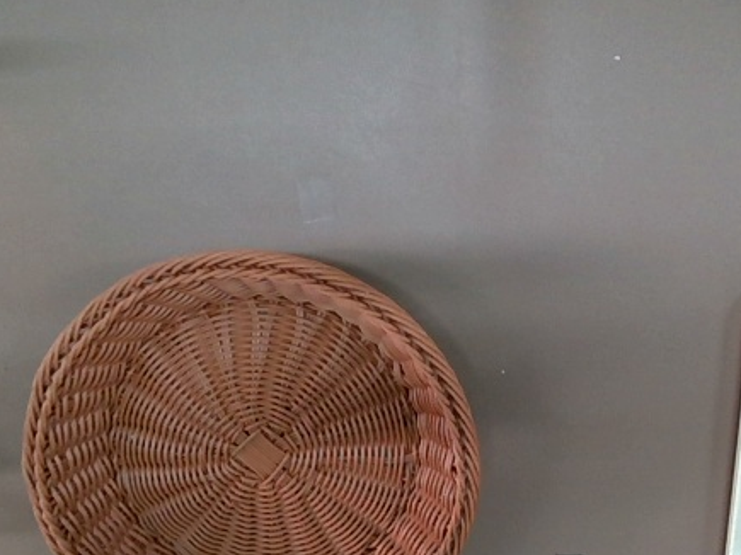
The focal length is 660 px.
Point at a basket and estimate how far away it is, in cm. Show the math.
Location: (249, 426)
Opposite edges: (24, 459), (477, 459)
Span in pixels = 477 − 24 = 453 px
Actual span ≈ 29.3 cm
Distance from the camera = focal length × actual span / span in pixels = 660 × 29.3 / 453 = 42.7 cm
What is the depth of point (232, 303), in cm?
44.9
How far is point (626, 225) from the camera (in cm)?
45.0
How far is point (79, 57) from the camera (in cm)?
42.3
